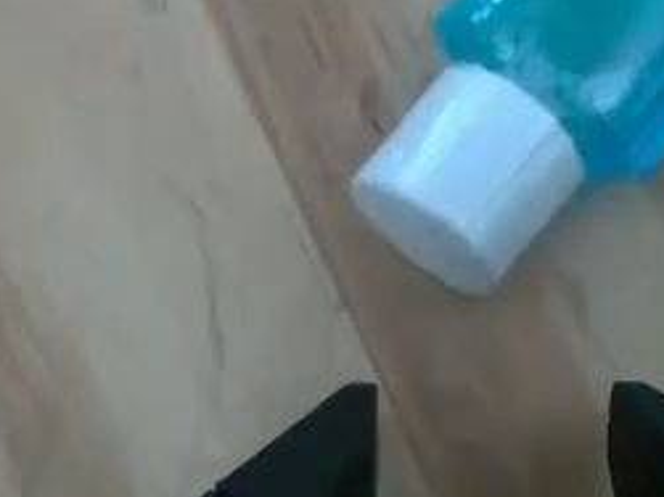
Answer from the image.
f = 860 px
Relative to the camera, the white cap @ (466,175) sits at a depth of four inches.
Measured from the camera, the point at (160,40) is five inches away.
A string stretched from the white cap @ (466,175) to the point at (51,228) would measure two inches.
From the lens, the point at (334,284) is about five inches away.
